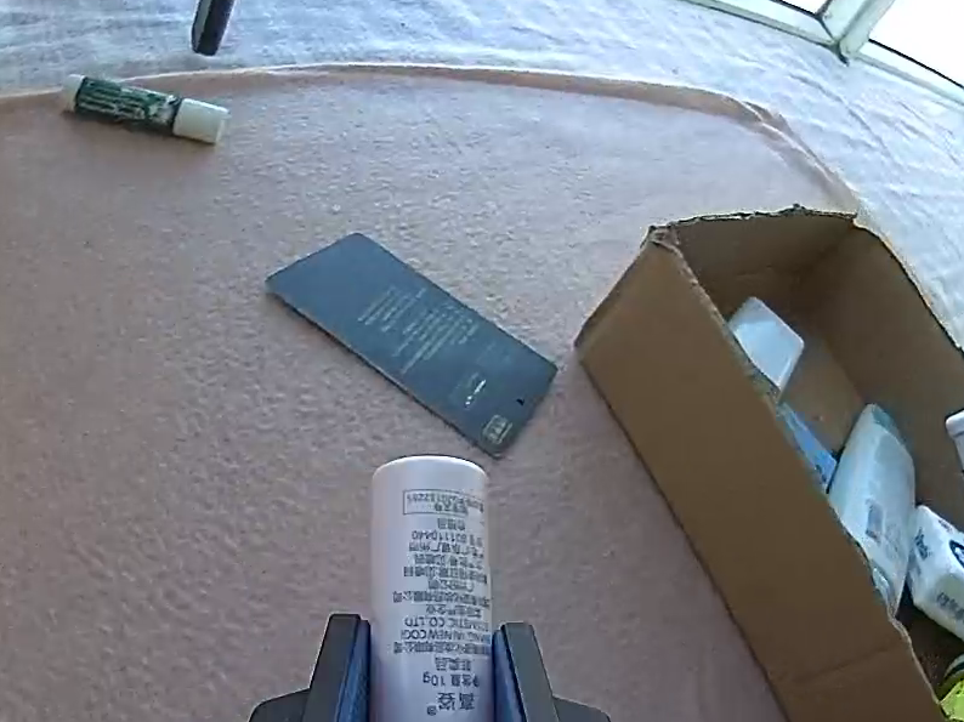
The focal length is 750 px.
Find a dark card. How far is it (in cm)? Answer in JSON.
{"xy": [413, 340], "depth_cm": 25.7}
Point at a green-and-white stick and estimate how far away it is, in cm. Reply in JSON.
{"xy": [143, 109], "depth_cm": 26.0}
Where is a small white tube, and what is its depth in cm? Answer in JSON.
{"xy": [429, 586], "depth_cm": 11.4}
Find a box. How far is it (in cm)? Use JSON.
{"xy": [731, 452], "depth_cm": 22.3}
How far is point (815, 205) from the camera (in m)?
0.445
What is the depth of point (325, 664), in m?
0.104
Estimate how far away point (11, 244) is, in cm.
22.2
